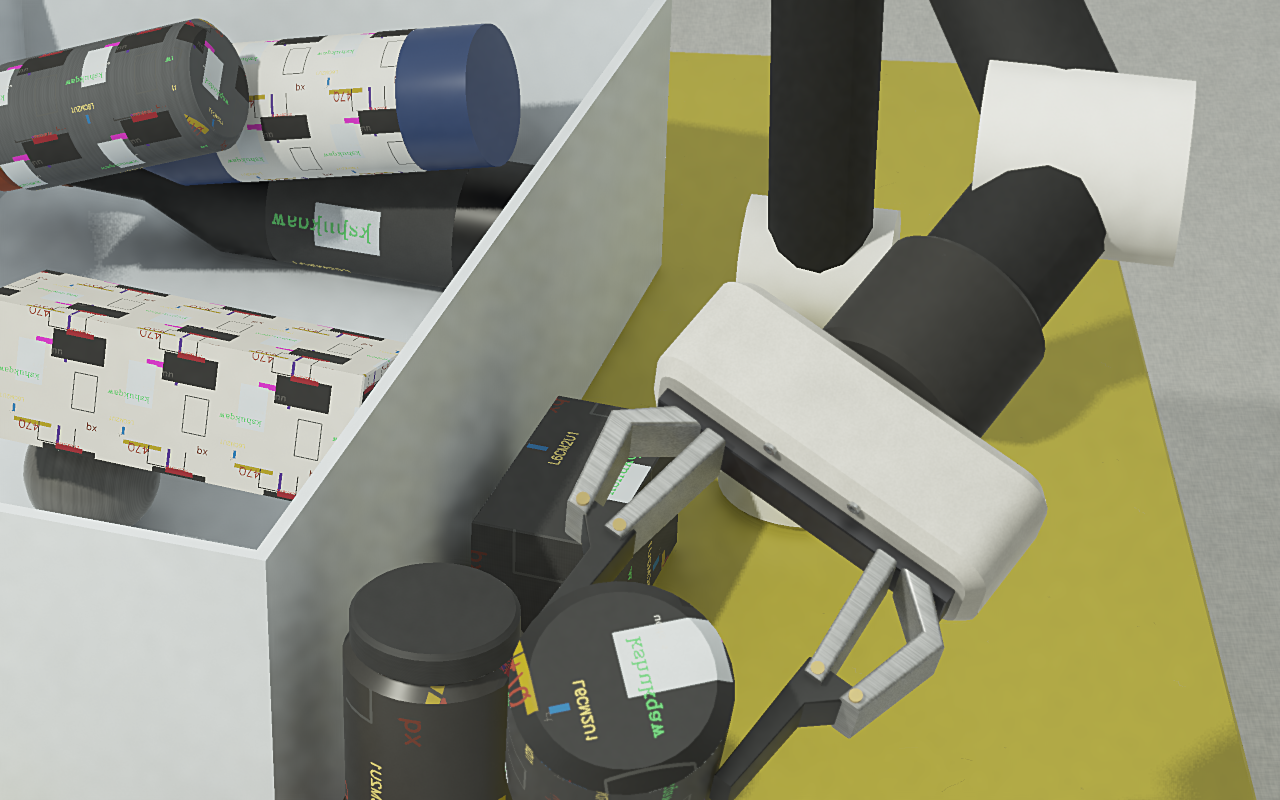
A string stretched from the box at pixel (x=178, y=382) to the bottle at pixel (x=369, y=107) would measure 274 millimetres.
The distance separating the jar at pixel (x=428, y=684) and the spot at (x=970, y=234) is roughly 286 millimetres.
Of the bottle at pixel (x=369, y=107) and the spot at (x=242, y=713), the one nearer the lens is the spot at (x=242, y=713).
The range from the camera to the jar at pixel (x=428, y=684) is 1124 millimetres.
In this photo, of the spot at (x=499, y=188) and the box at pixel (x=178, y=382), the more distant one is the spot at (x=499, y=188).
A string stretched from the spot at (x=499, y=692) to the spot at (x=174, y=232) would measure 647 millimetres.
